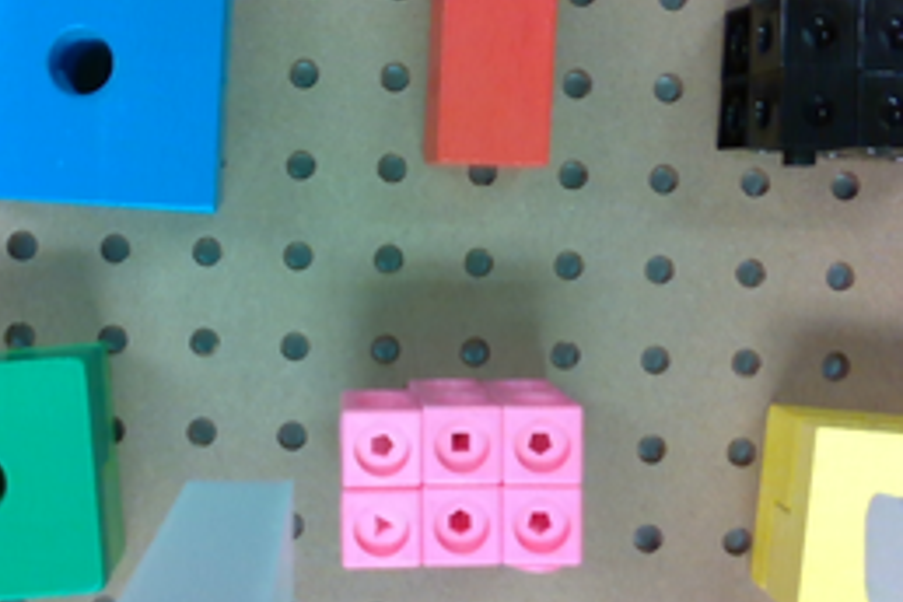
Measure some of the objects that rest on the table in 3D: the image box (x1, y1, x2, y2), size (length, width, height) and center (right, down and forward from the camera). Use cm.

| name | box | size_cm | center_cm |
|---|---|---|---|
| pink cube block | [410, 378, 504, 486] | [2.2, 1.9, 4.0] | [-0.1, 3.2, 28.5] |
| pink cube block | [486, 378, 584, 486] | [2.2, 1.9, 4.0] | [1.9, 3.2, 28.8] |

